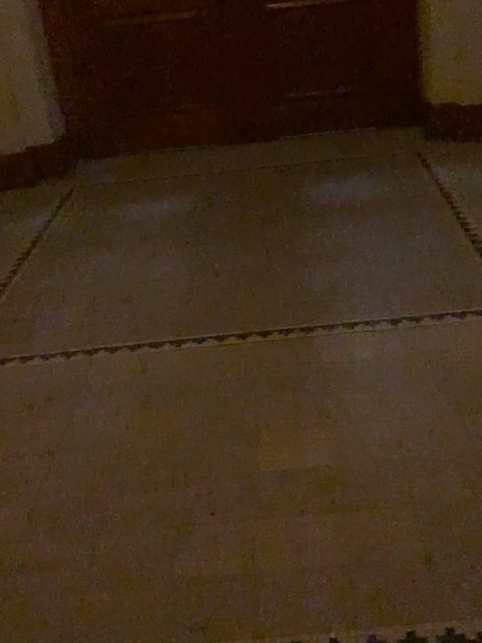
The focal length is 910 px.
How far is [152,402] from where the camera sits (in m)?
2.95

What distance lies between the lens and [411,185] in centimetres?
469

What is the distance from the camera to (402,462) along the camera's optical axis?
2494 millimetres

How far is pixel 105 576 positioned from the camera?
7.27 feet

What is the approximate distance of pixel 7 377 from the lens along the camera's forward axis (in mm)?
3250

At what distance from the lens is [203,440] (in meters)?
2.71

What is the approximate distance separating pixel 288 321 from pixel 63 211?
82.0 inches

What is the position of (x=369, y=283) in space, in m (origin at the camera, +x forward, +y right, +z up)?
(3.60, 0.51, 0.15)

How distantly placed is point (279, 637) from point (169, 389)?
1.18 m

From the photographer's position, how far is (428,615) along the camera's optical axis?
1970 millimetres

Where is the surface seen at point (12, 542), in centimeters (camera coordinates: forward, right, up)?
(238, -58, -56)

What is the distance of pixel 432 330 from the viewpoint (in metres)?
3.17

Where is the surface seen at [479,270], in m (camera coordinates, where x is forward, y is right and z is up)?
(3.59, 0.96, 0.20)

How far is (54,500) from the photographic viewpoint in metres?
2.52

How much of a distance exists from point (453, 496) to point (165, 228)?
2.54 m

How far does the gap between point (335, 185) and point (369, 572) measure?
9.97 ft
